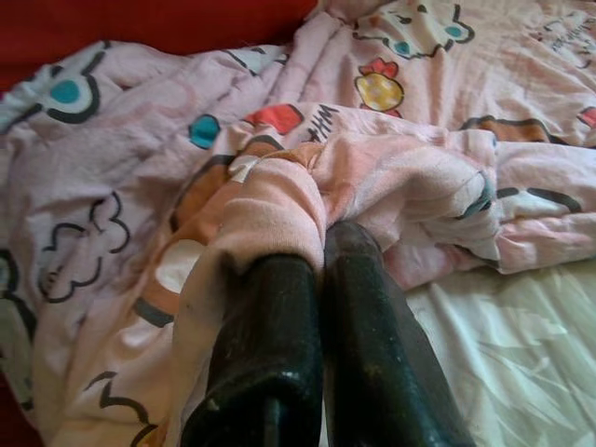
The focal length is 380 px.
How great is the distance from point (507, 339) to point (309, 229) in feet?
1.097

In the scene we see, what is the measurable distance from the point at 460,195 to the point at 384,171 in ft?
0.095

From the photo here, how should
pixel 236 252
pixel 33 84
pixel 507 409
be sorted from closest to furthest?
pixel 236 252 < pixel 507 409 < pixel 33 84

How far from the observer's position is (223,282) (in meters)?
0.074

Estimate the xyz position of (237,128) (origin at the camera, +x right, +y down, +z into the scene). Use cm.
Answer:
(-5.3, -8.7, 35.2)

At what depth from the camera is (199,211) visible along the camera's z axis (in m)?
0.301

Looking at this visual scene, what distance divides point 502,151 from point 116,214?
39.4cm

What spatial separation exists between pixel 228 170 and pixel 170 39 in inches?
9.65

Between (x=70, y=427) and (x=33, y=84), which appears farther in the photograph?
(x=33, y=84)

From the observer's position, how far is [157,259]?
0.955 ft

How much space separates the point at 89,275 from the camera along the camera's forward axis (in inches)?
13.03

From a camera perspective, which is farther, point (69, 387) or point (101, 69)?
point (101, 69)

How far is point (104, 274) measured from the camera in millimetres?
332

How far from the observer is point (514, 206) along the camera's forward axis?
1.190ft

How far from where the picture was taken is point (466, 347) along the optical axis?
32.1 cm

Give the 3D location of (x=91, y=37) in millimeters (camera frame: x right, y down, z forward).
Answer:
(-211, -191, 388)

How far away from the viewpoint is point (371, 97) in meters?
0.500

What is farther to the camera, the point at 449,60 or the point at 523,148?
the point at 449,60

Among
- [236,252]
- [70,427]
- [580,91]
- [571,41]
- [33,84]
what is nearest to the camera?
[236,252]

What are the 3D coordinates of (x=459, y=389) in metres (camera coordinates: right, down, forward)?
(0.136, 0.139, 0.303)

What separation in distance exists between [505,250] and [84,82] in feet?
1.441

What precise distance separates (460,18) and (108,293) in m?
0.676

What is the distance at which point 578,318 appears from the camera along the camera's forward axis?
0.339 metres
